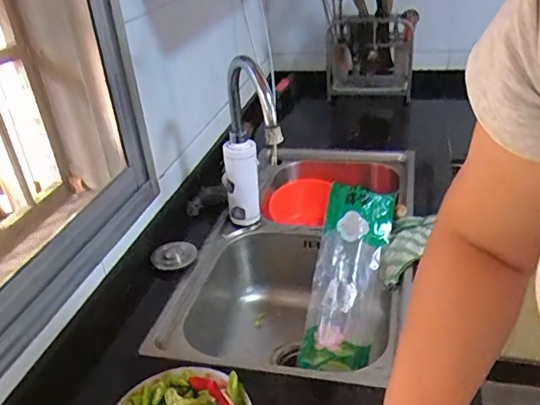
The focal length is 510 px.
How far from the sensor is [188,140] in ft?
3.80

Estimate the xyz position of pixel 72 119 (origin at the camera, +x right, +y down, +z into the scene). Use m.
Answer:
(-0.417, -0.175, 1.081)

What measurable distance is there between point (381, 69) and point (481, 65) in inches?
49.51

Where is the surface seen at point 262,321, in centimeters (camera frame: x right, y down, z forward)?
(-1.6, 25.0, 107.0)

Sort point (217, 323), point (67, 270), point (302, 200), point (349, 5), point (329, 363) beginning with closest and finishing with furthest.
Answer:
point (67, 270) < point (329, 363) < point (217, 323) < point (302, 200) < point (349, 5)

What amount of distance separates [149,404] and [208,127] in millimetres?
762

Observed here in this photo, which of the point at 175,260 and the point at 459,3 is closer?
the point at 175,260

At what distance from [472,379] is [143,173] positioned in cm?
71.2

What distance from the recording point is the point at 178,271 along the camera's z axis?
941 mm

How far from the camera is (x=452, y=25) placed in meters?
1.56

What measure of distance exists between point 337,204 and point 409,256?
0.17m

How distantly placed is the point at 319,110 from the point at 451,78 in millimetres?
427

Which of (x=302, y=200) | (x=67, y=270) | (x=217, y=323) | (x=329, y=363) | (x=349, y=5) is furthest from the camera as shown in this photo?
(x=349, y=5)

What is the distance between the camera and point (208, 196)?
3.672ft

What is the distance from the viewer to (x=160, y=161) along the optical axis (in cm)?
100.9

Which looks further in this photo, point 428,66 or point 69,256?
point 428,66

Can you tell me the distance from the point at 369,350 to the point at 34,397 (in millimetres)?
531

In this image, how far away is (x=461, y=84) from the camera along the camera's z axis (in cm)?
163.3

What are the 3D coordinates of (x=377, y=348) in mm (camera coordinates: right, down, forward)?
(188, 256, 895)

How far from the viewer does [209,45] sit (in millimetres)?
1244

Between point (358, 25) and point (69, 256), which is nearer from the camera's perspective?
point (69, 256)

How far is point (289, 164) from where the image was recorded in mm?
1296

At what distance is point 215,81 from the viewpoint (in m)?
1.29
